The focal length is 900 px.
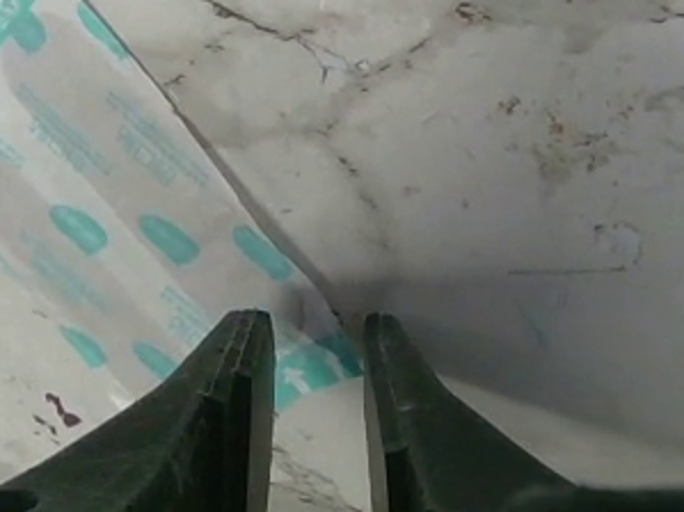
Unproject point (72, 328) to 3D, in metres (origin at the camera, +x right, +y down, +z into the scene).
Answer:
(-0.056, 0.015, 0.186)

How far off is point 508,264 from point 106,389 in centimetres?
9.8

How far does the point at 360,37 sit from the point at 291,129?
0.78 inches

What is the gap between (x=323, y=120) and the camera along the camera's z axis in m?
0.135

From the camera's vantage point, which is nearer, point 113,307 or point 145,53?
point 145,53

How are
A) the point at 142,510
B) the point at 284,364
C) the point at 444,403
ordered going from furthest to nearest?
the point at 284,364 > the point at 444,403 > the point at 142,510

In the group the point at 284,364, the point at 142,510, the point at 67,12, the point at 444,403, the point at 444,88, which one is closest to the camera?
the point at 142,510

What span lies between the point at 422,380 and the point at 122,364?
93 mm

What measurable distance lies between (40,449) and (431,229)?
12.5 centimetres

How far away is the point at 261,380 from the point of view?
0.469 feet

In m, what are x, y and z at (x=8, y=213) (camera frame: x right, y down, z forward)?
(-0.065, -0.008, 0.176)

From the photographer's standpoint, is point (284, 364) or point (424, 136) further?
point (284, 364)

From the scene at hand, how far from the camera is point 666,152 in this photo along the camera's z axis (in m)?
0.117

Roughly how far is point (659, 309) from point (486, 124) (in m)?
0.037

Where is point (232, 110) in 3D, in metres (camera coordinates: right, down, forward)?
(-0.017, -0.023, 0.142)

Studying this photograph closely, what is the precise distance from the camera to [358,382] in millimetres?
161

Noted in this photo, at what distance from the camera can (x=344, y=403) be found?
16.5cm

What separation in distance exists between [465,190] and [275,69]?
0.034 metres

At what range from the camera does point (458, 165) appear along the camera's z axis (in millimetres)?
130

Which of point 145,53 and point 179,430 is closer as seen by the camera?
point 179,430

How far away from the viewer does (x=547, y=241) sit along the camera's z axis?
0.131 metres

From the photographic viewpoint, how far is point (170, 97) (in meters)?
0.145

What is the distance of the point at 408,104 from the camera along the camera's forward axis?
128 millimetres
